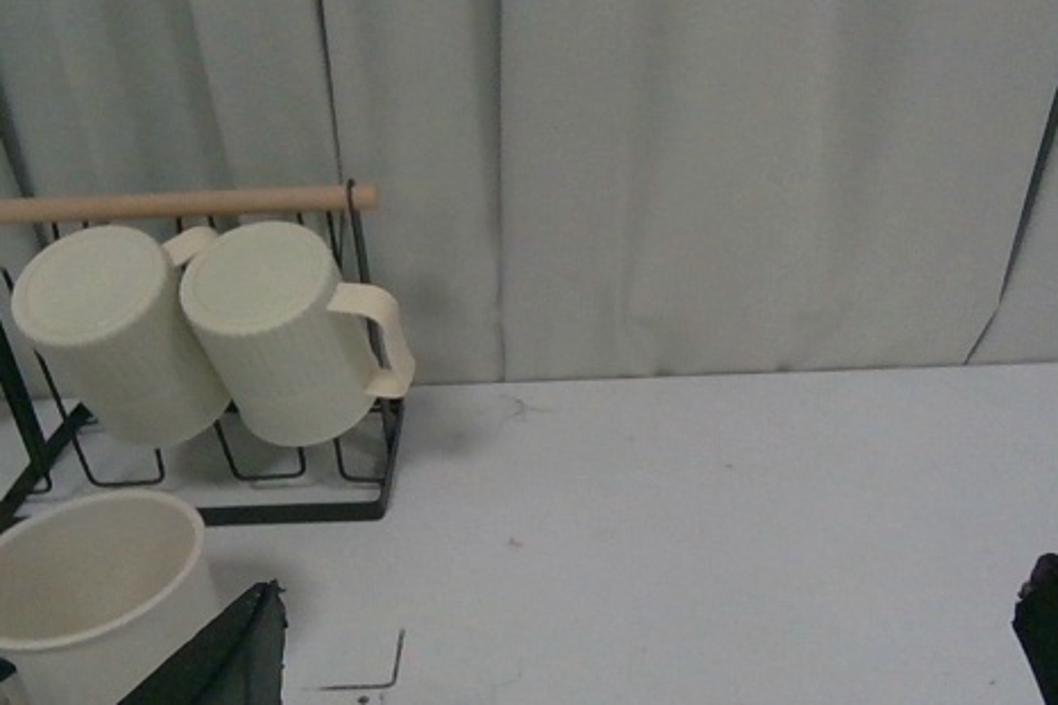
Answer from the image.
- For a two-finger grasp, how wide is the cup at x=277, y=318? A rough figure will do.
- 9 centimetres
